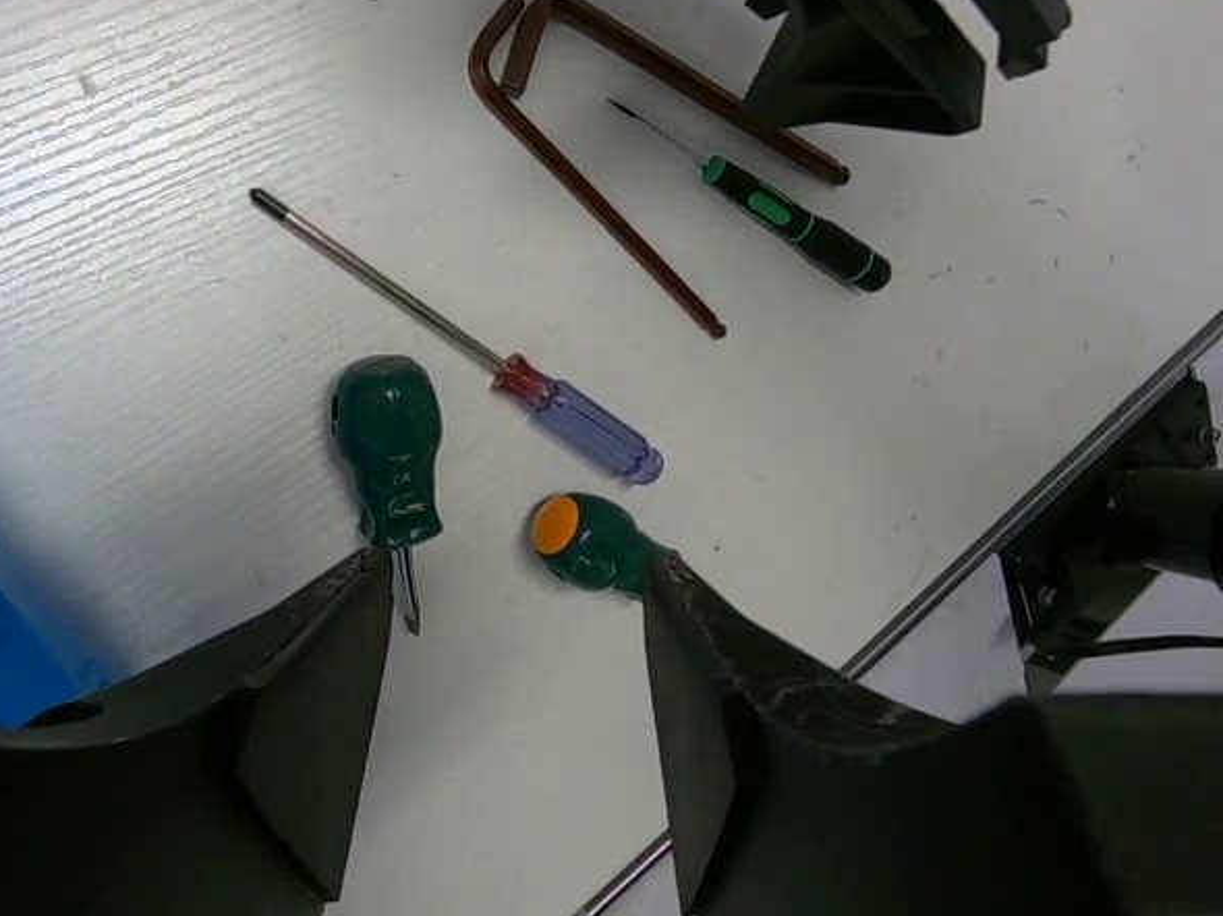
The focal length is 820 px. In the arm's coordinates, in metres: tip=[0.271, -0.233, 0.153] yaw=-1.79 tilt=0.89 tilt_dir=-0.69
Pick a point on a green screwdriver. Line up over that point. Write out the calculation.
Green screwdriver: pixel (386, 427)
Spot straight below the gripper: (328, 485)
Offset right in the image ≈ 0.012 m
Offset up in the image ≈ 0.020 m
Image right, in the arm's axes = (cos(yaw), sin(yaw)) = (cos(-1.79), sin(-1.79)) = (-0.217, -0.976)
Image up, in the arm's axes = (-sin(yaw), cos(yaw)) = (0.976, -0.217)
Move = offset right · image right + offset up · image up = 0.012 · (-0.217, -0.976) + 0.020 · (0.976, -0.217) = (0.017, -0.016) m
Goal = tip + move = (0.271, -0.233) + (0.017, -0.016) = (0.288, -0.249) m
Distance to move = √(0.017² + (-0.016)²) = 0.023 m
Lined up before the move (within 0.02 m)? 0.023 ≥ 0.02, so no
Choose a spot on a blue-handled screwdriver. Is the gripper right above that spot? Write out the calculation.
Blue-handled screwdriver: pixel (566, 413)
Spot straight below the gripper: (328, 485)
Offset right in the image ≈ 0.084 m
Offset up in the image ≈ 0.022 m
Image right, in the arm's axes = (cos(yaw), sin(yaw)) = (cos(-1.79), sin(-1.79)) = (-0.217, -0.976)
Image up, in the arm's axes = (-sin(yaw), cos(yaw)) = (0.976, -0.217)
Move = offset right · image right + offset up · image up = 0.084 · (-0.217, -0.976) + 0.022 · (0.976, -0.217) = (0.003, -0.087) m
Goal = tip + move = (0.271, -0.233) + (0.003, -0.087) = (0.274, -0.320) m
Distance to move = √(0.003² + (-0.087)²) = 0.087 m
Lined up (within 0.02 m)? 0.087 ≥ 0.02, so no
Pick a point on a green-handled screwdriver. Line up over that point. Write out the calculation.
Green-handled screwdriver: pixel (857, 264)
Spot straight below the gripper: (328, 485)
Offset right in the image ≈ 0.221 m
Offset up in the image ≈ 0.083 m
Image right, in the arm's axes = (cos(yaw), sin(yaw)) = (cos(-1.79), sin(-1.79)) = (-0.217, -0.976)
Image up, in the arm's axes = (-sin(yaw), cos(yaw)) = (0.976, -0.217)
Move = offset right · image right + offset up · image up = 0.221 · (-0.217, -0.976) + 0.083 · (0.976, -0.217) = (0.033, -0.234) m
Goal = tip + move = (0.271, -0.233) + (0.033, -0.234) = (0.304, -0.467) m
Distance to move = √(0.033² + (-0.234)²) = 0.236 m
Lined up before the move (within 0.02 m)? 0.236 ≥ 0.02, so no
